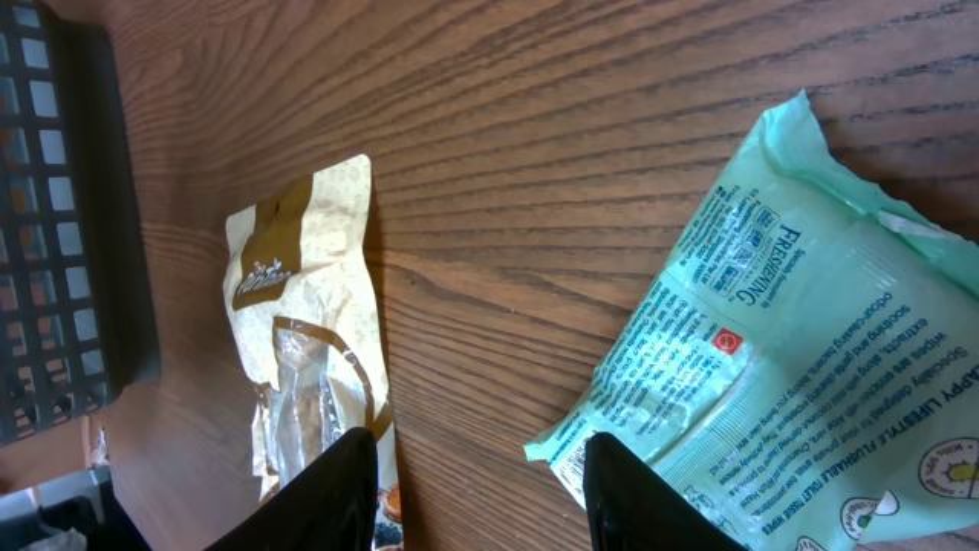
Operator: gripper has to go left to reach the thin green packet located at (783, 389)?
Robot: no
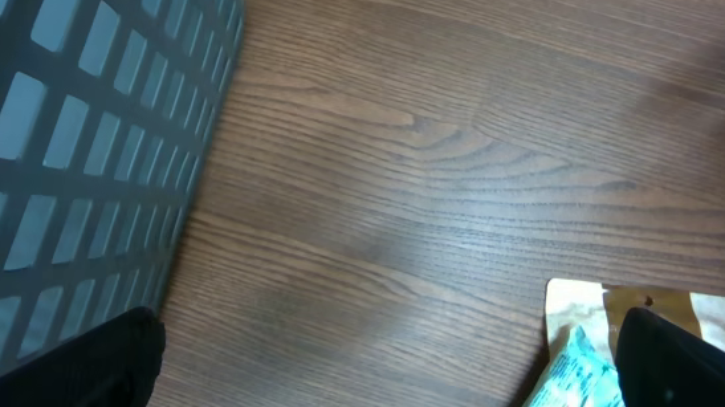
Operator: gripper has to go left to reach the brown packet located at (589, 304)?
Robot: no
